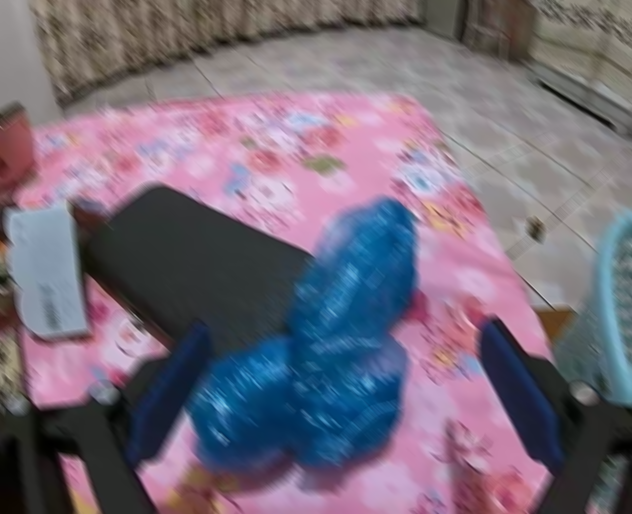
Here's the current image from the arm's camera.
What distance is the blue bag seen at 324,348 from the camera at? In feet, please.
Measured from the camera, the blue bag seen at 324,348 is 0.4 feet away.
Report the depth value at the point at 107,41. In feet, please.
The distance from the camera to the point at 107,41 is 5.1 feet.
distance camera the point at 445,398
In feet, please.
The camera is separated from the point at 445,398 by 0.5 feet.
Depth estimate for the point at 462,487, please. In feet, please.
The distance from the camera to the point at 462,487 comes out to 0.4 feet.
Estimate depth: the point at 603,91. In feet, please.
The point at 603,91 is at a depth of 4.0 feet.
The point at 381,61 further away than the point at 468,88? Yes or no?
Yes.
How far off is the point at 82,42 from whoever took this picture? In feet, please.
The point at 82,42 has a depth from the camera of 4.8 feet.
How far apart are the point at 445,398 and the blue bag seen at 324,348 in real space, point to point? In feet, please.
distance from the point at 445,398 to the blue bag seen at 324,348 is roughly 0.2 feet
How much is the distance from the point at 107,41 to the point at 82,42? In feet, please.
A straight line from the point at 107,41 to the point at 82,42 would be 0.5 feet long.
